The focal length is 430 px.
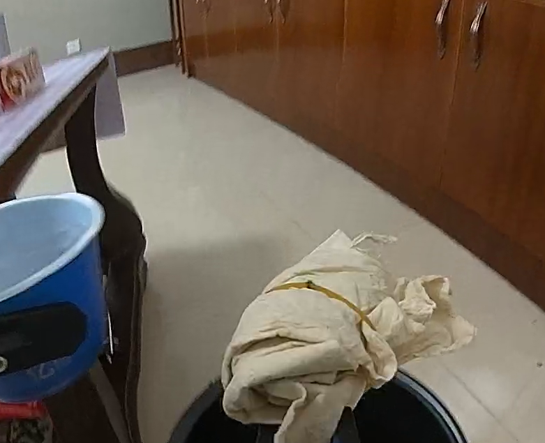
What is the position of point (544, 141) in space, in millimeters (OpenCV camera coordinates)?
(454, -159, 621)

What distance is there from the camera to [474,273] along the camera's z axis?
0.816 metres

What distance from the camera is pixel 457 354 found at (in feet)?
2.096

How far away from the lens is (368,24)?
95.2cm

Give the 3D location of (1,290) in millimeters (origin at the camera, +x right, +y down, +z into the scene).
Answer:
(-130, 26, 173)

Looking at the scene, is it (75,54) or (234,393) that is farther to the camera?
(75,54)

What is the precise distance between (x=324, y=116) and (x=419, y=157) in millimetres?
403

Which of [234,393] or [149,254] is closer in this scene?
[234,393]

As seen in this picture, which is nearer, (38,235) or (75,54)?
(38,235)

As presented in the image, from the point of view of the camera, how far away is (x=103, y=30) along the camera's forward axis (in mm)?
2494

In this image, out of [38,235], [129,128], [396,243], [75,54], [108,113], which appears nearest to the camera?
[38,235]

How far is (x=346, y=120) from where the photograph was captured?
1.162 meters

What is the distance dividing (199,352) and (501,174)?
0.636 metres

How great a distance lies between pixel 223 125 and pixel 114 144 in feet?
1.387

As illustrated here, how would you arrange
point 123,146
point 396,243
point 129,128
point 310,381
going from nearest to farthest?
point 310,381
point 396,243
point 123,146
point 129,128

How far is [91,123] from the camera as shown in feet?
2.196

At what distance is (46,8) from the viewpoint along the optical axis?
2.233 m

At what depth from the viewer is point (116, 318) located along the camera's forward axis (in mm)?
628

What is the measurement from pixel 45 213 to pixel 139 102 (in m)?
2.055

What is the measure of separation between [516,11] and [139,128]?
4.754ft

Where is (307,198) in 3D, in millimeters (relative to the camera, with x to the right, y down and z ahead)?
(88, -59, 1092)

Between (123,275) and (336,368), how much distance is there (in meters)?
0.683

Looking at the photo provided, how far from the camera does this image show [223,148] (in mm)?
1406
